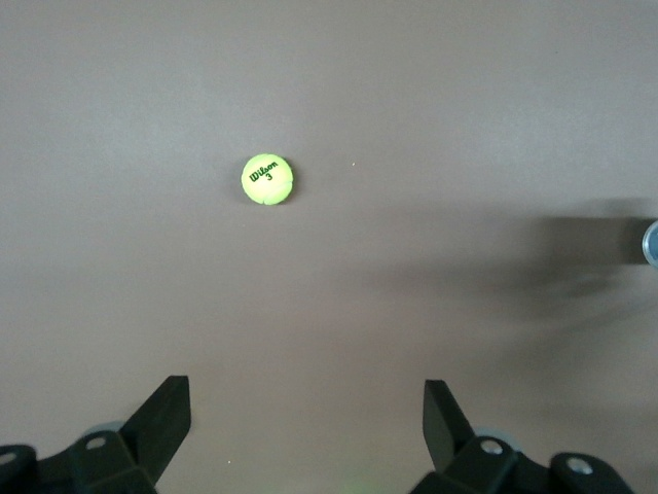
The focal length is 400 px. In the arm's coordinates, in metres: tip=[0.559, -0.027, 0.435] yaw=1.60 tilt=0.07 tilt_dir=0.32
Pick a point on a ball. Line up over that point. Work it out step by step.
Ball: at (265, 174)
Spot straight below the gripper: (319, 246)
Error right in the picture: about -0.066 m
Error up in the picture: about 0.106 m
Picture right, in the arm's axes = (cos(yaw), sin(yaw)) = (cos(1.60), sin(1.60)) = (-0.029, 1.000)
Picture up, in the arm's axes = (-sin(yaw), cos(yaw)) = (-1.000, -0.029)
Move = error right * picture right + error up * picture up = -0.066 * (-0.029, 1.000) + 0.106 * (-1.000, -0.029) = (-0.104, -0.069) m
Target = tip + move = (0.559, -0.027) + (-0.104, -0.069) = (0.455, -0.096) m
Distance to move = sqrt((-0.104)^2 + (-0.069)^2) = 0.125 m
Lined up before the move (within 0.02 m)? 0.125 >= 0.02, so no
